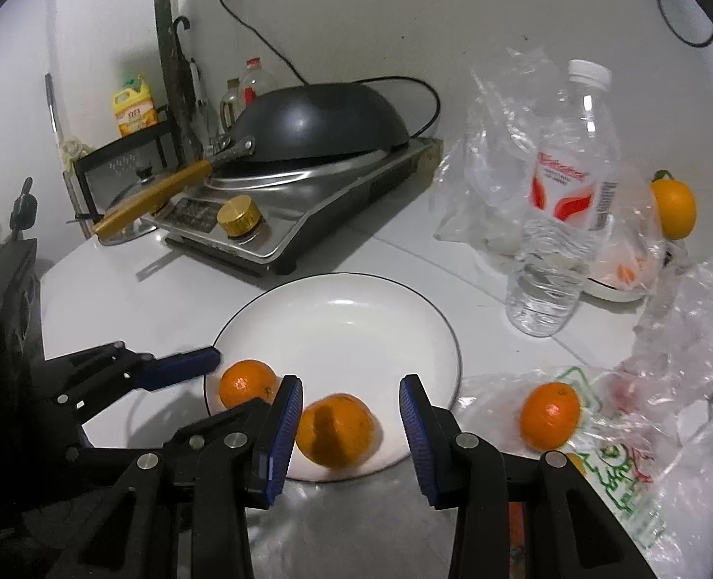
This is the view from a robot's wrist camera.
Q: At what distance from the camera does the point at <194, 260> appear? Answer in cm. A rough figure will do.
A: 37 centimeters
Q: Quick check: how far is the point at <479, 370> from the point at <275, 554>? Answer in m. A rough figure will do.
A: 0.19 meters
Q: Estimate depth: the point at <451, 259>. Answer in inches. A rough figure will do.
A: 13 inches
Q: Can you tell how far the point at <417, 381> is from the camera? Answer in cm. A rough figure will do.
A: 11 centimeters
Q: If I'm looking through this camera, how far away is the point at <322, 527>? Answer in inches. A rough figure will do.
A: 5 inches
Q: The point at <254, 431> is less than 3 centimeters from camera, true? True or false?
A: false
